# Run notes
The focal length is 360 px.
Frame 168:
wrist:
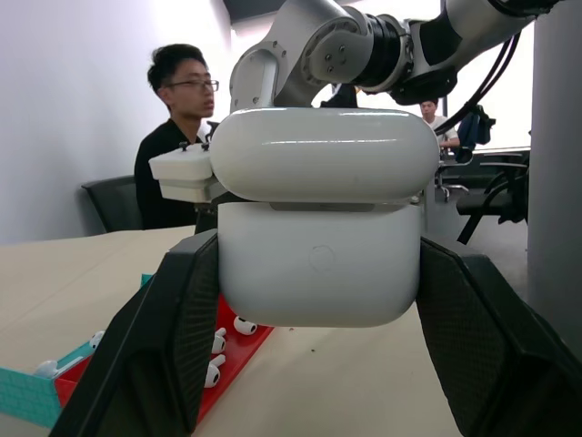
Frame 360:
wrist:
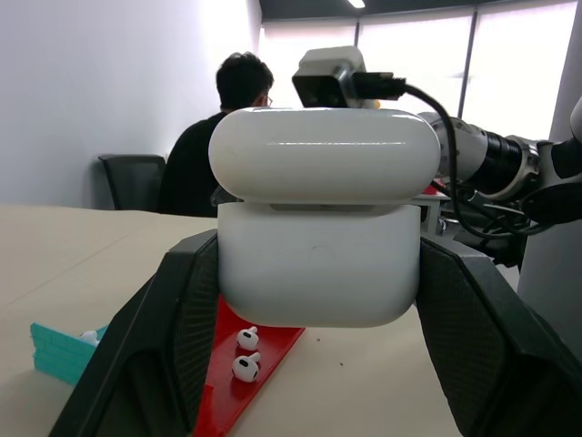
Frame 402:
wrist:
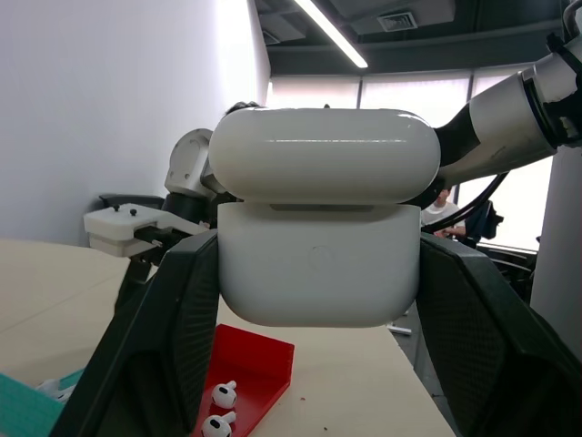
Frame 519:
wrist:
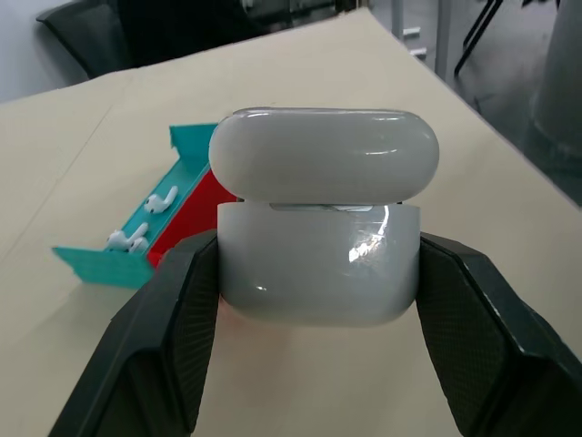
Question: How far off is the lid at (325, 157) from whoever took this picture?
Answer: 3.1 in

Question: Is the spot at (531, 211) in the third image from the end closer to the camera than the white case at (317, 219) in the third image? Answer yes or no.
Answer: No

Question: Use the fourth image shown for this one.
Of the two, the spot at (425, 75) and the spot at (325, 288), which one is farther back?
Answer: The spot at (425, 75)

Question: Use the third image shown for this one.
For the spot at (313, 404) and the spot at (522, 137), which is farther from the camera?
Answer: The spot at (313, 404)

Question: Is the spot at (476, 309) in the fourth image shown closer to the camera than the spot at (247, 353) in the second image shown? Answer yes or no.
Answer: Yes

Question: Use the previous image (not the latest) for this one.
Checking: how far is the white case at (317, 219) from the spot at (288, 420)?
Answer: 10.3 in

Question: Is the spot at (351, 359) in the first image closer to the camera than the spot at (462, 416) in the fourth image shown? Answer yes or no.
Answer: No

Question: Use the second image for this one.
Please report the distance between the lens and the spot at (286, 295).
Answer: 3.4 in

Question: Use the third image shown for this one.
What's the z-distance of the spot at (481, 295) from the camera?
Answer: 2.5 in

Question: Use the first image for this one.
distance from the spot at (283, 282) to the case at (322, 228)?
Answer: 0.6 in

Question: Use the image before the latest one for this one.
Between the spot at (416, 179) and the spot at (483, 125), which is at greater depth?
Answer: The spot at (483, 125)

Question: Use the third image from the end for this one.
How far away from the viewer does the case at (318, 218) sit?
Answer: 3.3 in

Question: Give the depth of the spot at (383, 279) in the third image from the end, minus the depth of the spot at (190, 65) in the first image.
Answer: -35.5 in

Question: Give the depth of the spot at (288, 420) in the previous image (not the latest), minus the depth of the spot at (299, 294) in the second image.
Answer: 8.1 in

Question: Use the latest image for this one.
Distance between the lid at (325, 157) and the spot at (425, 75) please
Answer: 17.2 in

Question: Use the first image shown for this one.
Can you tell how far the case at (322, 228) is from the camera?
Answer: 3.3 in

